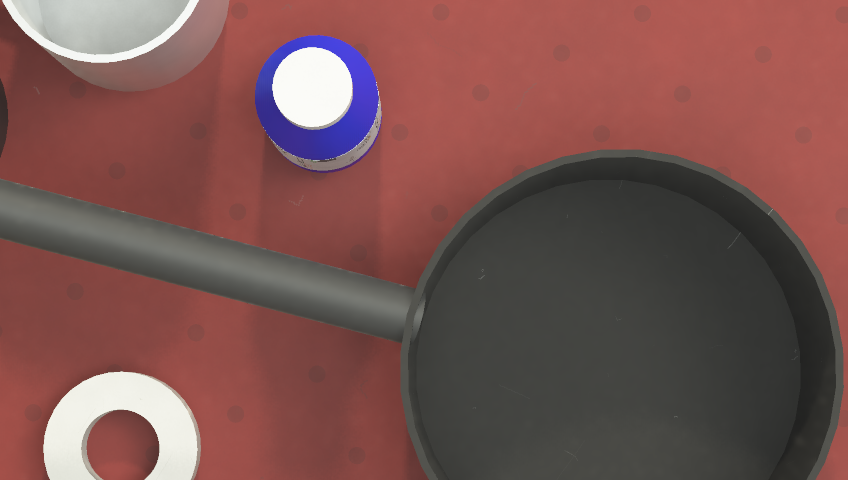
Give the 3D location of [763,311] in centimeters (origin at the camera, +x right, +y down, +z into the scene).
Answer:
(14.0, 3.0, 124.3)

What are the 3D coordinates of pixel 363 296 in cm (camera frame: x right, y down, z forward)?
(-2.3, 2.2, 115.0)

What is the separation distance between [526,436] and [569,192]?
4.03 inches

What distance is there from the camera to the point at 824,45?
49.32 inches

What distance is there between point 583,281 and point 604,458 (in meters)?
0.073

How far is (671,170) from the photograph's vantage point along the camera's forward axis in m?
1.180

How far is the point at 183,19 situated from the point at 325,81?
0.196ft

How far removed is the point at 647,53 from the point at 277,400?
211 mm

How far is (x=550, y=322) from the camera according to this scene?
48.96 inches

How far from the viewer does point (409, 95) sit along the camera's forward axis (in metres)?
1.252

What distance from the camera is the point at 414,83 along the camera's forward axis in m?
1.253

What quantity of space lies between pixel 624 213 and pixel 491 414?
100mm

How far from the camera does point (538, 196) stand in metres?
1.246

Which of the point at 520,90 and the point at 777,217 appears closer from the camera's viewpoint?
the point at 777,217

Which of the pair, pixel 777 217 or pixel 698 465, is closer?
pixel 777 217

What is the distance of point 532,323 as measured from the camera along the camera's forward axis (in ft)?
4.080

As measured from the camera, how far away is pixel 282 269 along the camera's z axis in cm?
114.6

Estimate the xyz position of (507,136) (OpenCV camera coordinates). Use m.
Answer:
(0.035, -0.043, 1.251)

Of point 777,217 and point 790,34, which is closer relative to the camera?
point 777,217

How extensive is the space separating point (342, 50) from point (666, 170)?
137 millimetres

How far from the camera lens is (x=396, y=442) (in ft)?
4.086
